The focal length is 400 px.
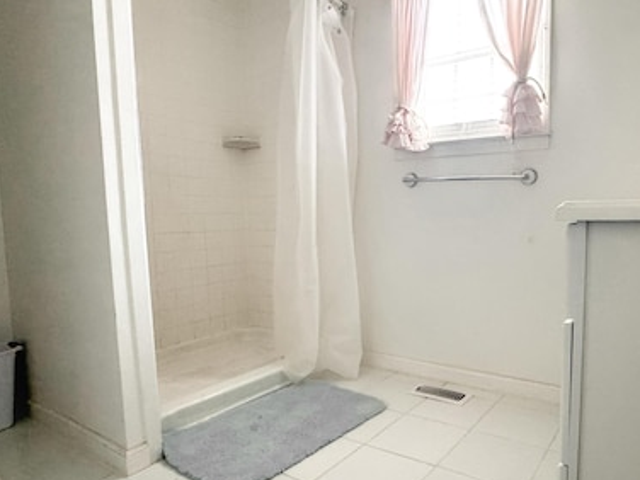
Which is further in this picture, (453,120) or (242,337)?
(242,337)

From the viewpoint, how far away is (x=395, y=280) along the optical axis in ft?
6.80

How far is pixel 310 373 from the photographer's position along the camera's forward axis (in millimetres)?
2060

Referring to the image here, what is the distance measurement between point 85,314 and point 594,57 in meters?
2.09

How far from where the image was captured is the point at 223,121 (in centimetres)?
283

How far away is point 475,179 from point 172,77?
1868 millimetres

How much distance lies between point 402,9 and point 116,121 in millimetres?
1318

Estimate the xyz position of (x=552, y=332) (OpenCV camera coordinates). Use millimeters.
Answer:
(1009, 401, 1560)

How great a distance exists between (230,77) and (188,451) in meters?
2.24

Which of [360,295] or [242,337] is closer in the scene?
[360,295]

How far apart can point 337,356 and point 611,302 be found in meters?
1.66

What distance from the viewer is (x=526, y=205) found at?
1.62m

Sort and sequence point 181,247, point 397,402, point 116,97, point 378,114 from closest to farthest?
point 116,97, point 397,402, point 378,114, point 181,247

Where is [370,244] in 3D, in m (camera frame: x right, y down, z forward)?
(0.30, 0.03, 2.17)

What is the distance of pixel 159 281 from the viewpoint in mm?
2530

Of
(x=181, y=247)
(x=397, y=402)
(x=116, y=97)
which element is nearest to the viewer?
(x=116, y=97)

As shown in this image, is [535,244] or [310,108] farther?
[310,108]

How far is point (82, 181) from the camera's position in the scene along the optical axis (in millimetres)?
1512

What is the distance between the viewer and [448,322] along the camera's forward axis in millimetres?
1880

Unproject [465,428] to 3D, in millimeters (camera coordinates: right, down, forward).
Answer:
(577, 736, 1460)

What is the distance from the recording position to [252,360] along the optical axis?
91.6 inches

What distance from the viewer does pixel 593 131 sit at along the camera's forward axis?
1.44 meters

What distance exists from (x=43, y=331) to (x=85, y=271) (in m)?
0.50
